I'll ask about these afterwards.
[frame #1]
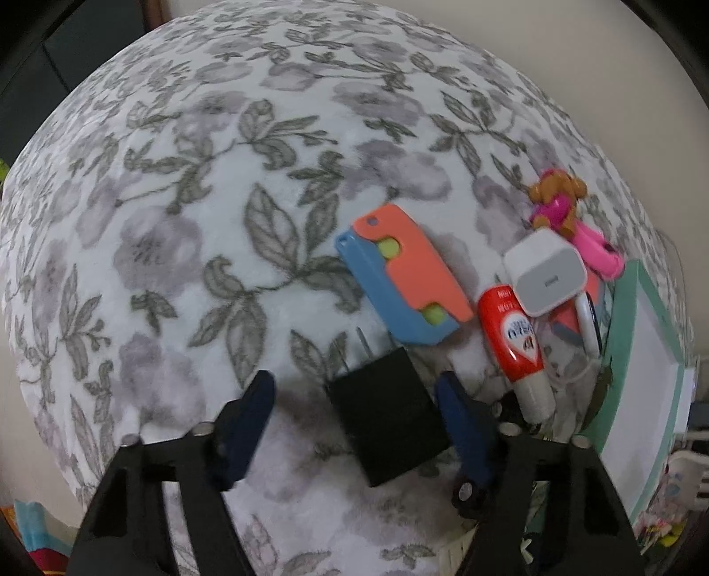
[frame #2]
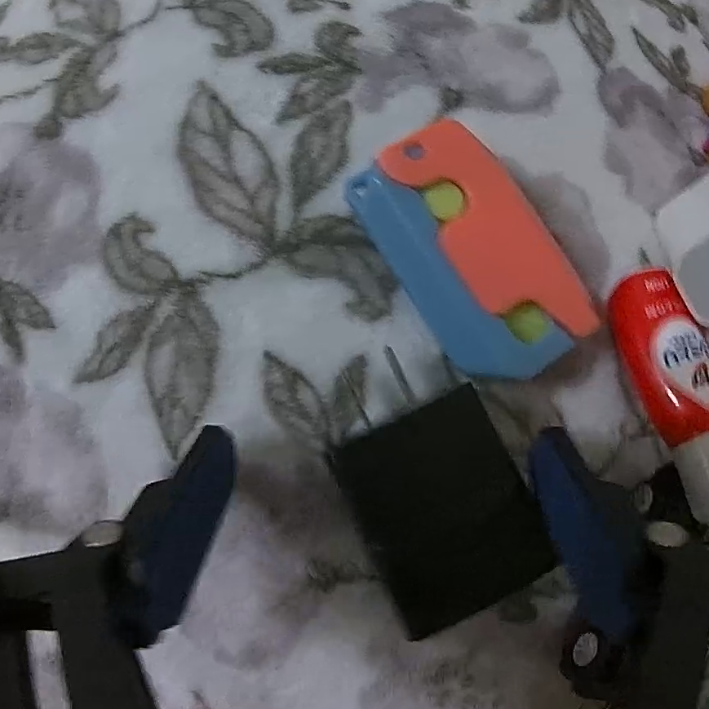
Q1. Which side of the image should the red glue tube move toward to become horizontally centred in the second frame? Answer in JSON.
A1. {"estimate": "left"}

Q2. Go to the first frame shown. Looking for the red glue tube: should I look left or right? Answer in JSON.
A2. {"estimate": "right"}

